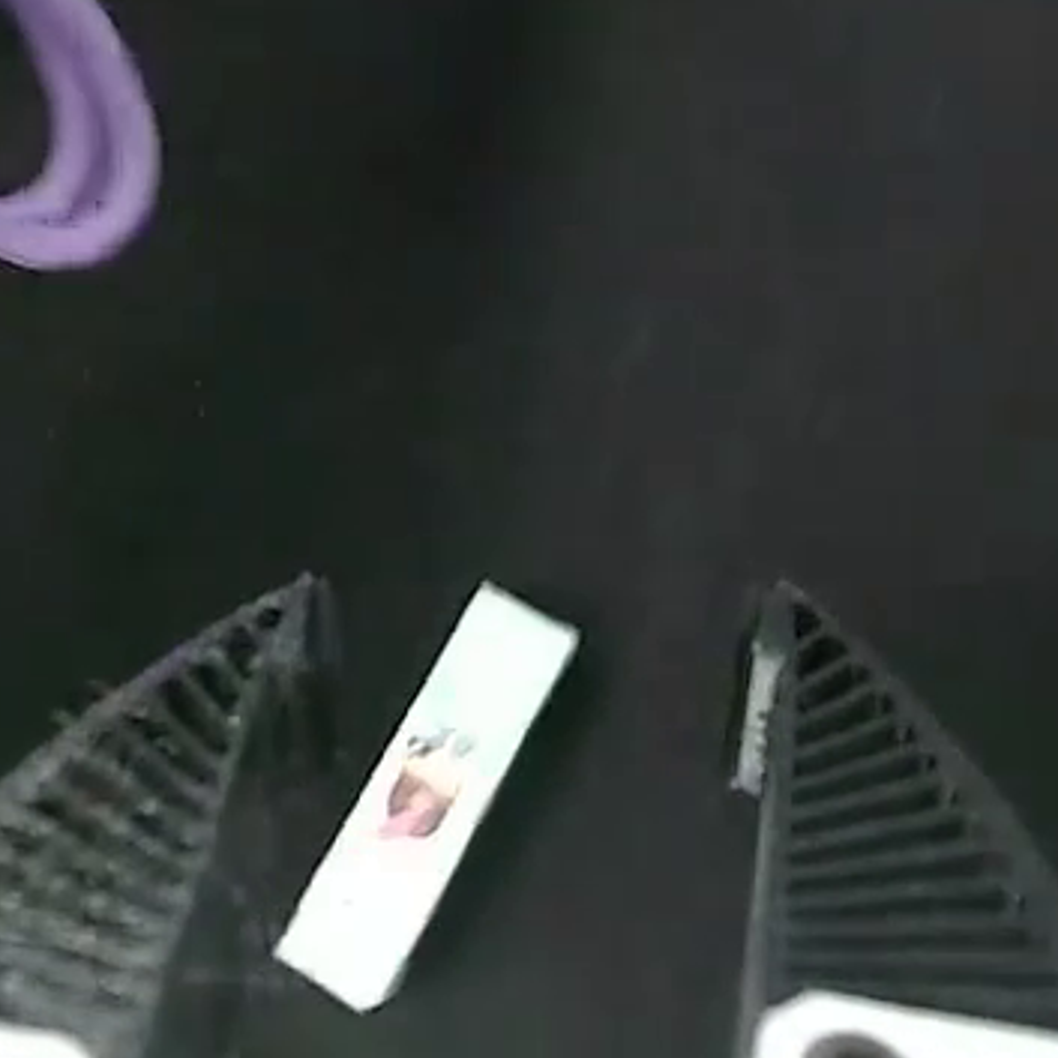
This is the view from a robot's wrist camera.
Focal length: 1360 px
**Question:** I need the length of the small printed eraser at (373, 897).
**Answer:** Probably 6.0 centimeters.

**Question:** I need the width of the small printed eraser at (373, 897).
**Answer:** Maybe 1.7 centimeters.

